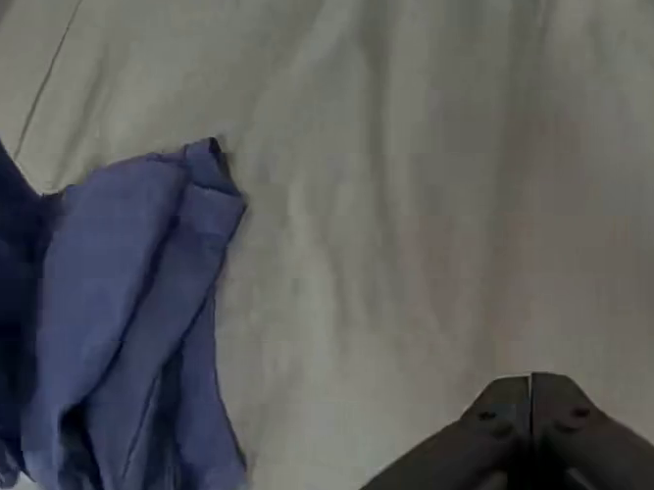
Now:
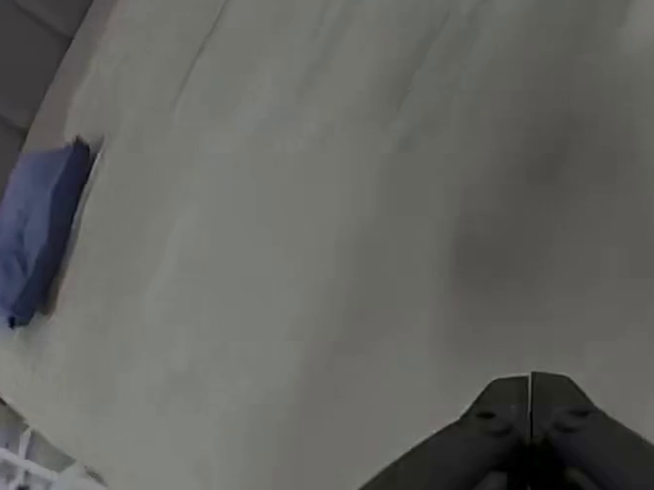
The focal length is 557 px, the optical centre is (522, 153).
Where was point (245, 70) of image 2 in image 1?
[74, 100]
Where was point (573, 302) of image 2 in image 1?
[264, 279]
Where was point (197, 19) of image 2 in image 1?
[47, 55]
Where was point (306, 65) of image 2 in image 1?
[112, 92]
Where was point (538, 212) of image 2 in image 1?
[246, 204]
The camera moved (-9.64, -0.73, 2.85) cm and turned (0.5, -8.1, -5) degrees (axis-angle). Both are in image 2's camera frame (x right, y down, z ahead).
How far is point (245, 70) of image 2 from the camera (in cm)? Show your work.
Same point in image 1: (74, 100)
Lens distortion: too large to triangulate
Depth by eye ≈ 35.4 cm
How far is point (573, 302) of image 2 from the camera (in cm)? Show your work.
Same point in image 1: (264, 279)
Lens distortion: too large to triangulate
Depth by eye ≈ 19.1 cm
